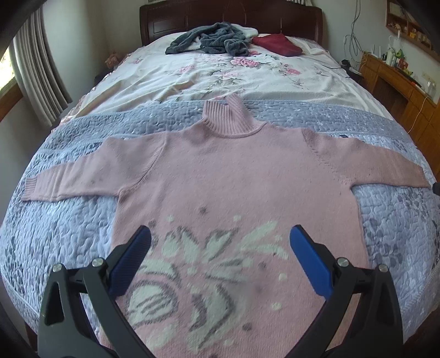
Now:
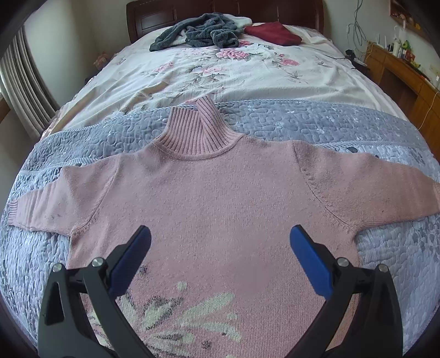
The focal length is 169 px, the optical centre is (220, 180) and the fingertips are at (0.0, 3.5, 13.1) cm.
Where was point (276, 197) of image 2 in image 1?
[294, 161]
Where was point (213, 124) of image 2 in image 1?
[243, 114]
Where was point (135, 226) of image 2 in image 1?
[190, 180]
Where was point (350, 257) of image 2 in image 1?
[350, 199]
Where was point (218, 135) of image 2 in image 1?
[247, 122]
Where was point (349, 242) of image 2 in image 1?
[347, 190]
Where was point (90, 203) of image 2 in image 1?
[140, 166]
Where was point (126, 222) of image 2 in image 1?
[181, 179]
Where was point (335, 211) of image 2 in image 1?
[335, 171]
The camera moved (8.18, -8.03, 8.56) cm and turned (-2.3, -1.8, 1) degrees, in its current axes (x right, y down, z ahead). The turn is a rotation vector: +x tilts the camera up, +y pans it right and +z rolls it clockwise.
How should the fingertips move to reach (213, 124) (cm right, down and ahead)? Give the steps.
Same point in image 1: (243, 114)
Lens distortion: small
Without the rotation = (243, 114) rotated by (2.3, 1.8, -1) degrees = (248, 105)
Parallax in x = 248 - 213 = 35 px
Pixels from centre = 248 - 220 = 28 px
Depth = (focal length × move right - pixels from centre × move ahead) / parallax = (169 × 8.18 - 28 × 8.56) / 35 = (1382.42 - 239.68) / 35 = 1142.74 / 35 = 32.6 cm
Right of the camera ≈ -1.5 cm
Down from the camera ≈ -11.4 cm
From the fingertips = (right, down, depth) - fingertips = (-1.5, -11.4, 32.6) - (0.0, 3.5, 13.1) = (-1.5, -14.9, 19.5) cm
Would the fingertips close on that exact spot? no
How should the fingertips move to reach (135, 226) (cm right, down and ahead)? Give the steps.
Same point in image 1: (190, 180)
Lens distortion: too large to triangulate
Depth by eye ≈ 22.3 cm
Right of the camera ≈ -12.7 cm
Down from the camera ≈ 6.8 cm
From the fingertips = (right, down, depth) - fingertips = (-12.7, 6.8, 22.3) - (0.0, 3.5, 13.1) = (-12.7, 3.3, 9.2) cm
Would the fingertips close on that exact spot? no
